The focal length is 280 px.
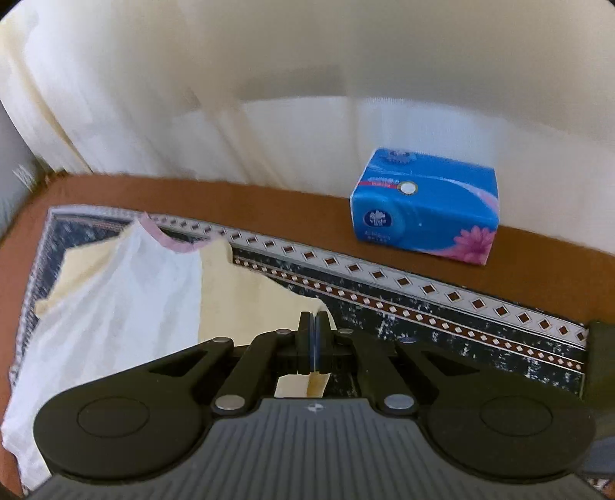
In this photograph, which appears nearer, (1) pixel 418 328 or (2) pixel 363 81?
(1) pixel 418 328

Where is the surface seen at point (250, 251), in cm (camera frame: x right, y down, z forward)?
(-6.0, 0.2, 28.6)

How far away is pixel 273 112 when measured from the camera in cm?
29.8

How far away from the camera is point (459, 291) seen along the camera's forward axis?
214 millimetres

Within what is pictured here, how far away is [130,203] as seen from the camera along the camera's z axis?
0.411m

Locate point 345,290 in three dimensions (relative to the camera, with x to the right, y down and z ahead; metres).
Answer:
(0.030, 0.035, 0.237)

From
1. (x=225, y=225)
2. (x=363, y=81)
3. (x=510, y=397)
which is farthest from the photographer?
(x=225, y=225)

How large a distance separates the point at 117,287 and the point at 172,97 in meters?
0.260

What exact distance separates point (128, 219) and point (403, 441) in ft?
1.486

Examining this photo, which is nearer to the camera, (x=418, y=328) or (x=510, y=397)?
(x=510, y=397)

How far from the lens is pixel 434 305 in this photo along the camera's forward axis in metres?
0.211

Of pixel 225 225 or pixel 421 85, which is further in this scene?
pixel 225 225

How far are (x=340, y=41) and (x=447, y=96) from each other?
10.9cm

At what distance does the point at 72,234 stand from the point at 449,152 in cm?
60.7

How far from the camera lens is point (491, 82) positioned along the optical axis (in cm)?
17.7

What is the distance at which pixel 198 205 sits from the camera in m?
0.364

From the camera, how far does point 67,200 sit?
51.9cm

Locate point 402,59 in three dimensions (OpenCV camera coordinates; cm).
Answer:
(8.1, -16.6, 20.0)

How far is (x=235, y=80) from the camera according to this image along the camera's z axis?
277 millimetres

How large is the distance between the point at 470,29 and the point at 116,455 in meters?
0.293

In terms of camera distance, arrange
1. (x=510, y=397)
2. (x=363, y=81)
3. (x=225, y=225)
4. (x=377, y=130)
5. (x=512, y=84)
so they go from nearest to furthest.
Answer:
(x=510, y=397)
(x=512, y=84)
(x=363, y=81)
(x=377, y=130)
(x=225, y=225)

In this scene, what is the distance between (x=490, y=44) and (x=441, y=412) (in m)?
0.255

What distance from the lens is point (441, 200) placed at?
213 mm
